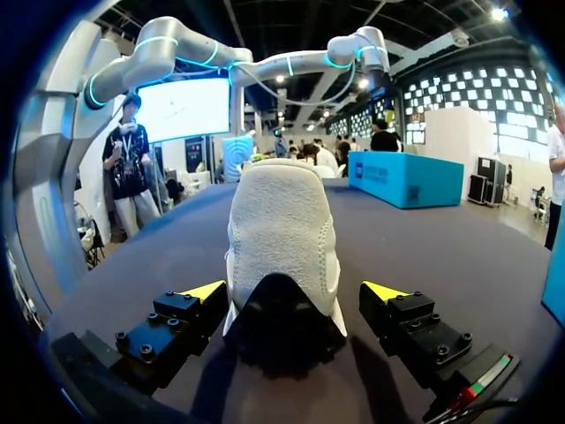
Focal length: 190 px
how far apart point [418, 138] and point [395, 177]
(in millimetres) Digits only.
6198
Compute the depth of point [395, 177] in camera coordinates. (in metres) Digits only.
0.428
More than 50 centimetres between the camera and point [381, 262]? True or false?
False.
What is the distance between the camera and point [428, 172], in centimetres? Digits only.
38.9
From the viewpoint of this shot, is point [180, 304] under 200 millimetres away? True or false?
True.
